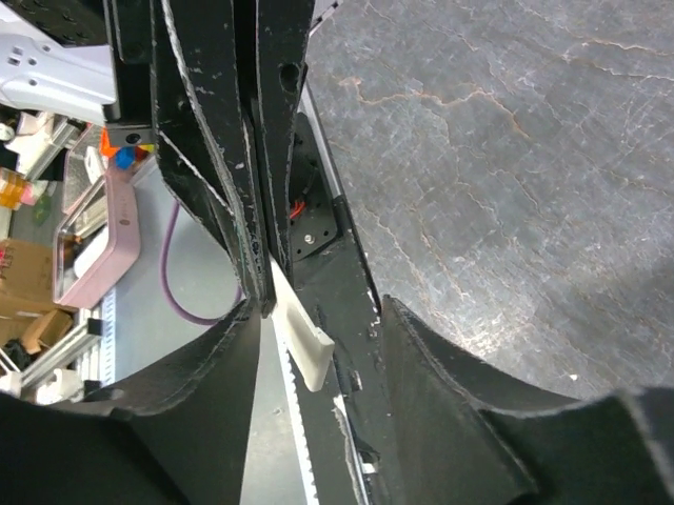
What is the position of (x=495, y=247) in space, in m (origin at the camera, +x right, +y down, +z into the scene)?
(0.132, -0.004, 0.382)

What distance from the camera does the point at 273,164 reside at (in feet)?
0.509

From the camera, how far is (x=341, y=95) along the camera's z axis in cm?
55.9

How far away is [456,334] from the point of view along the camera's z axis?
38.0 cm

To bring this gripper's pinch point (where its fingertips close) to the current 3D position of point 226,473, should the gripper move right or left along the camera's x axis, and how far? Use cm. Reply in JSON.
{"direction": "left", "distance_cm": 1.8}

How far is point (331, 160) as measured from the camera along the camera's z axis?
0.534 m

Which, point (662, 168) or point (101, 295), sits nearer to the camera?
point (662, 168)

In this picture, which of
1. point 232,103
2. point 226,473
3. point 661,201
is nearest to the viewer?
point 226,473

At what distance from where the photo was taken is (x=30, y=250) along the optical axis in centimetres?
250.9

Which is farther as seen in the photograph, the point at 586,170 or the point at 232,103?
the point at 586,170

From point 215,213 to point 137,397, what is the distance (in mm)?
117

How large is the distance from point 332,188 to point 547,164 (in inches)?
8.97

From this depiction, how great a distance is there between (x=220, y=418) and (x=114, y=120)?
139 millimetres

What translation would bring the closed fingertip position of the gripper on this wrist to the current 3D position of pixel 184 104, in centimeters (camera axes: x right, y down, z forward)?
(-5.0, -7.2, 1.5)

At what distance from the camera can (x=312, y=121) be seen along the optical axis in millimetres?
577

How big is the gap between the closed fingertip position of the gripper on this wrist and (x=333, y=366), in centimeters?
30.5

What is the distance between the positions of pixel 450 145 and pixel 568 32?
0.135 m

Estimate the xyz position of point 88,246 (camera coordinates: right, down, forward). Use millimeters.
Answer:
(-444, -10, 799)

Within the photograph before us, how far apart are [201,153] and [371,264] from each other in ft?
0.980

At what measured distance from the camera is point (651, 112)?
0.339 meters

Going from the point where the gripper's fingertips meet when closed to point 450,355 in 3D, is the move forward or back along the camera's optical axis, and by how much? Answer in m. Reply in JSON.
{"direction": "back", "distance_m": 0.054}

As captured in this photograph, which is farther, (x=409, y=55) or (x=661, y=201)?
(x=409, y=55)

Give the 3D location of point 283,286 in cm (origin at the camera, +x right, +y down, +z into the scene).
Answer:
(-1.8, 1.2, 15.5)

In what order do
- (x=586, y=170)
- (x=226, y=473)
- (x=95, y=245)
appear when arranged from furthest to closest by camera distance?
(x=95, y=245)
(x=586, y=170)
(x=226, y=473)

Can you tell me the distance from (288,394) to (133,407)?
42.5 centimetres

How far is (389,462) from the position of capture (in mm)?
381

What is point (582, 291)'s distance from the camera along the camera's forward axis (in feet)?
1.089
